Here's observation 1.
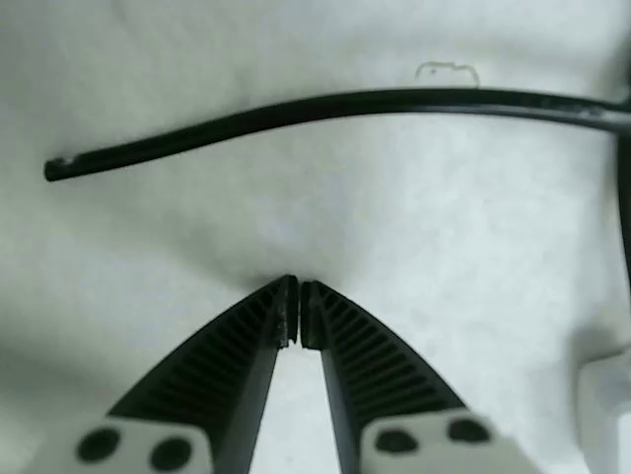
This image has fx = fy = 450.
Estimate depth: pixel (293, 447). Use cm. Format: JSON {"answer_cm": 15.1}
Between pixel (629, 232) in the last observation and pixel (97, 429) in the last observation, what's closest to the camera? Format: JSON {"answer": "pixel (97, 429) in the last observation"}
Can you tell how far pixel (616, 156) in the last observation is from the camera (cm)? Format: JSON {"answer_cm": 10.0}
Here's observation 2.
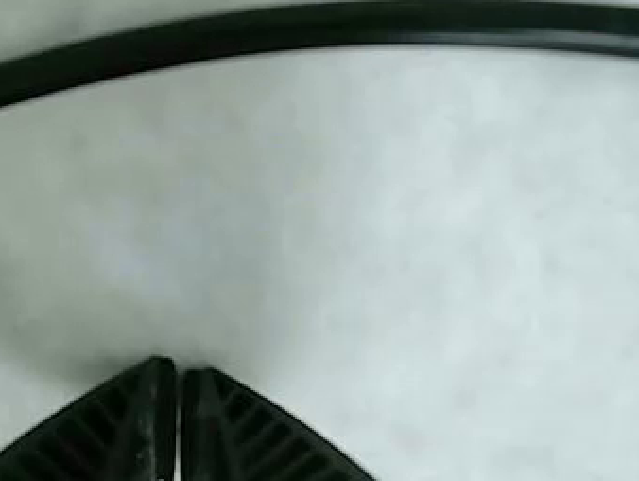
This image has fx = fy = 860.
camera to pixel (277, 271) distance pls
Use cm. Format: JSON {"answer_cm": 11.3}
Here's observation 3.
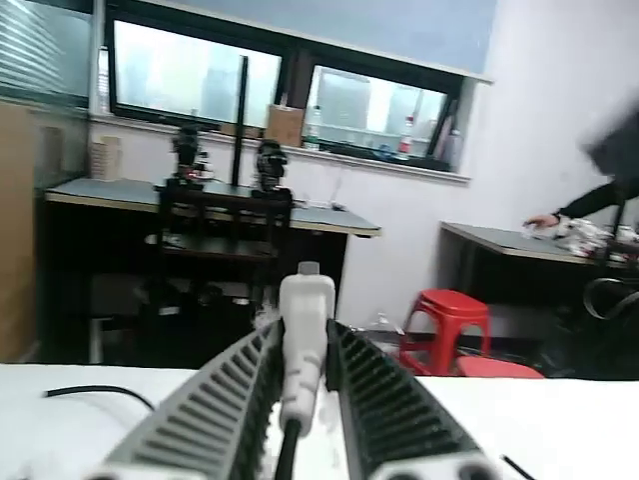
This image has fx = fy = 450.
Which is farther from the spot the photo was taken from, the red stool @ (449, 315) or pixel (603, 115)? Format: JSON {"answer": "pixel (603, 115)"}
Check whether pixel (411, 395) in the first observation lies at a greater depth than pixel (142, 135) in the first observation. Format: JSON {"answer": false}
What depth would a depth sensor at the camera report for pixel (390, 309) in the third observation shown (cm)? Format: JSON {"answer_cm": 212.3}
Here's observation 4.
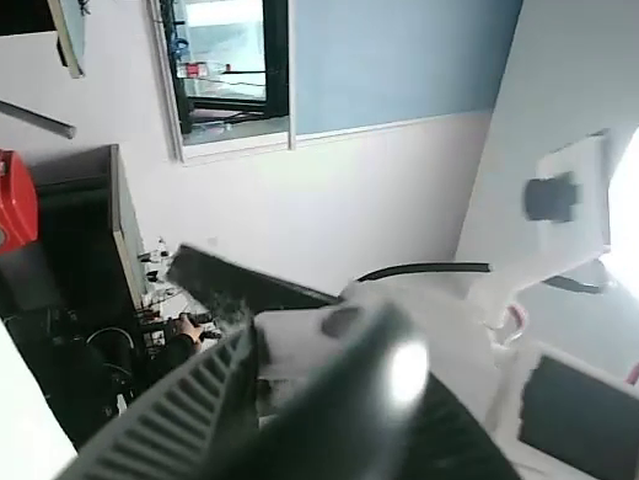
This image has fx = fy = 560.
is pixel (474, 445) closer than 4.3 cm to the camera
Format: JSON {"answer": false}
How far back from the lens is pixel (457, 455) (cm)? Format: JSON {"answer_cm": 9.0}
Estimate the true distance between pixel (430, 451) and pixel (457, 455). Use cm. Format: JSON {"answer_cm": 0.4}
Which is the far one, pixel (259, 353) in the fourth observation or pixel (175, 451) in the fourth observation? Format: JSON {"answer": "pixel (259, 353) in the fourth observation"}
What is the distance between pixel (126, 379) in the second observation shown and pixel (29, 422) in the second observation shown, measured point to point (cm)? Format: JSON {"answer_cm": 2.1}
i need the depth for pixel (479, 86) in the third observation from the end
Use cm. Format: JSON {"answer_cm": 10.4}
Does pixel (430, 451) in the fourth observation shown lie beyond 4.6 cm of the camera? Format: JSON {"answer": true}
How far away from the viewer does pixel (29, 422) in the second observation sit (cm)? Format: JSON {"answer_cm": 12.1}
